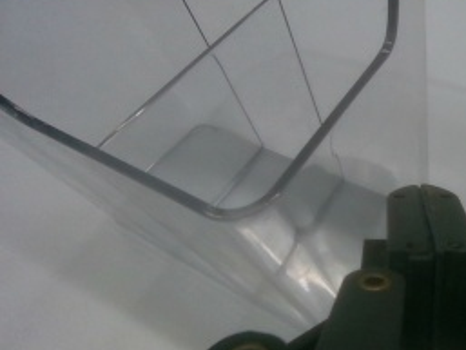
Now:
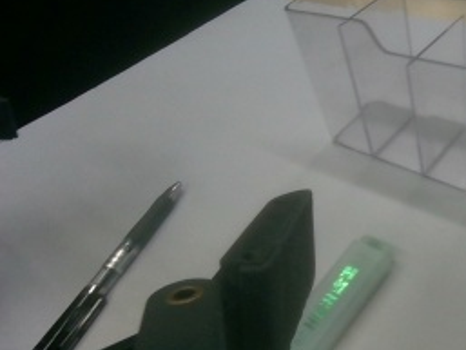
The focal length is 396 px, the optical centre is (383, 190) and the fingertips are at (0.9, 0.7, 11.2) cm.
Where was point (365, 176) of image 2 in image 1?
[156, 295]
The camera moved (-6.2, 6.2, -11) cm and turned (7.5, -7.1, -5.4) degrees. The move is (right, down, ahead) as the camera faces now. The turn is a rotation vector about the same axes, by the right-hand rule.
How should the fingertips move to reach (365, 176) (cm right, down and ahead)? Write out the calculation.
Match in image 1: (156, 295)
Lens distortion: small
Without the rotation = (156, 295) rotated by (-7.5, 7.1, 5.4) degrees = (199, 325)
Parallax in x = 199 - 365 = -166 px
Pixels from centre = 199 - 383 = -184 px
Depth = (focal length × move right - pixels from centre × move ahead) / parallax = (396 × (-6.2) - (-184) × (-11)) / (-166) = (-2455.2 - 2024) / (-166) = -4479.2 / (-166) = 27.0 cm
Right of the camera = (x - centre x) × depth / focal length = (365 - 383) × 27.0 / 396 = -1.2 cm
Down from the camera = (y - centre y) × depth / focal length = (176 - 190) × 27.0 / 396 = -1.0 cm
From the fingertips = (right, down, depth) - fingertips = (-1.2, -1.0, 27.0) - (0.9, 0.7, 11.2) = (-2.1, -1.7, 15.8) cm
Would the fingertips close on that exact spot? no
